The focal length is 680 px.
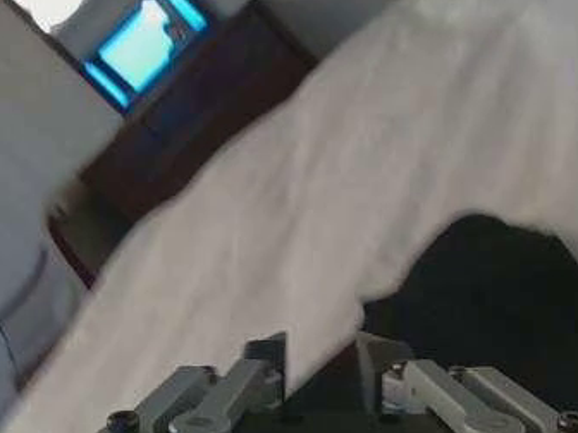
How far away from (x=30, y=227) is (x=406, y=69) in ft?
10.26

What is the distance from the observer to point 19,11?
3.19m

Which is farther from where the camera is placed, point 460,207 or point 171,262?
point 171,262

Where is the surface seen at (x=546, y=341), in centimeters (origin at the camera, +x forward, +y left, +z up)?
(27.4, -10.4, -5.1)

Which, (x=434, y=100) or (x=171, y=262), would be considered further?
(x=171, y=262)

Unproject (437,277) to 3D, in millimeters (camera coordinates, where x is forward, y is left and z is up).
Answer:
(320, -70, -29)

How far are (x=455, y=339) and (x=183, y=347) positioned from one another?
0.37 metres

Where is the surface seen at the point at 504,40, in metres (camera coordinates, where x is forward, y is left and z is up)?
(0.603, -0.195, 0.159)

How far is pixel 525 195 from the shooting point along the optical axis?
0.40 metres

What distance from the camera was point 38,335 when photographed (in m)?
3.61

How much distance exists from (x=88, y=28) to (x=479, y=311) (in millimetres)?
3254

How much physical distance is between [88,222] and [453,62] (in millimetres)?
2594

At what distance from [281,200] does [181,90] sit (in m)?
2.21

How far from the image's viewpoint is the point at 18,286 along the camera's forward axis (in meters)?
3.66

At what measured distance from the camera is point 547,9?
573 mm

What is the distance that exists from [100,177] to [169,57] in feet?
2.31

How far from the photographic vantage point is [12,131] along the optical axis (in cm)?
339.9

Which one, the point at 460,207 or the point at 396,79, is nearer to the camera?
the point at 460,207

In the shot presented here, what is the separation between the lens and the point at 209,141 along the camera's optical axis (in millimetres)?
2956

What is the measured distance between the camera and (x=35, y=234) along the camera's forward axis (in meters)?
3.56

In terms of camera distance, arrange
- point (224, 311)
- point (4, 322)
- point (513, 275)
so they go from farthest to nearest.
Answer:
point (4, 322) > point (224, 311) > point (513, 275)

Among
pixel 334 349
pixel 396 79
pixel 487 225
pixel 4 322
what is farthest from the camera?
pixel 4 322

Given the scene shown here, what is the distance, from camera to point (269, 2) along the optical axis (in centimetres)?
321.4
